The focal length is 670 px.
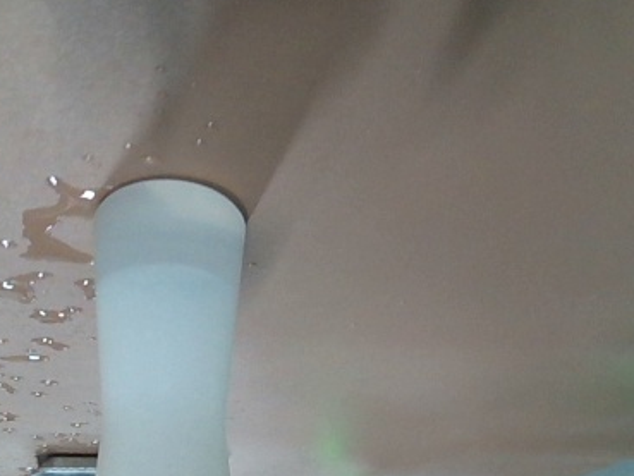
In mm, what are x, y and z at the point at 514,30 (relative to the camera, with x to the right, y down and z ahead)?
(67, -70, 232)

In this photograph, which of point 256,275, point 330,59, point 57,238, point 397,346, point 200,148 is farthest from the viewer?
point 397,346

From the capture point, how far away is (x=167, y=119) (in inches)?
10.06

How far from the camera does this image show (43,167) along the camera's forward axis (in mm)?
274

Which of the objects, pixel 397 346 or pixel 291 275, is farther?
pixel 397 346

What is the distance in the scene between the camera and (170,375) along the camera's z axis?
0.823 feet

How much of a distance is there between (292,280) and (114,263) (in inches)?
4.89

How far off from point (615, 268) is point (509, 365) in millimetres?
158

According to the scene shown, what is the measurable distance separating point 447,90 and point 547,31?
0.039 m

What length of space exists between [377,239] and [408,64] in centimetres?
12.4

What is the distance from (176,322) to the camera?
0.857ft

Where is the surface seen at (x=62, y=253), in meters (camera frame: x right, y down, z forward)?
(-0.130, 0.008, 0.334)

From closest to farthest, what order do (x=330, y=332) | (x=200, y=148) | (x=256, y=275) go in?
(x=200, y=148)
(x=256, y=275)
(x=330, y=332)

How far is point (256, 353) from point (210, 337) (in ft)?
0.678

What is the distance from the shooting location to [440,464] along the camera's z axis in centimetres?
85.5

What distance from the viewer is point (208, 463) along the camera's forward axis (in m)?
0.243

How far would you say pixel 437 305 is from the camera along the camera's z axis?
42.3 centimetres

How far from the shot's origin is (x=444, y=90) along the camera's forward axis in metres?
0.254

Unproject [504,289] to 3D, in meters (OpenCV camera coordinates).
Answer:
(0.114, 0.032, 0.412)

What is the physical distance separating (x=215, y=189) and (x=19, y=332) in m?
0.201

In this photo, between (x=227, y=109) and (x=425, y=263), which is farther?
(x=425, y=263)

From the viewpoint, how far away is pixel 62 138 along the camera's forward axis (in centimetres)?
26.0

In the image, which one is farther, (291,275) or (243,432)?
(243,432)
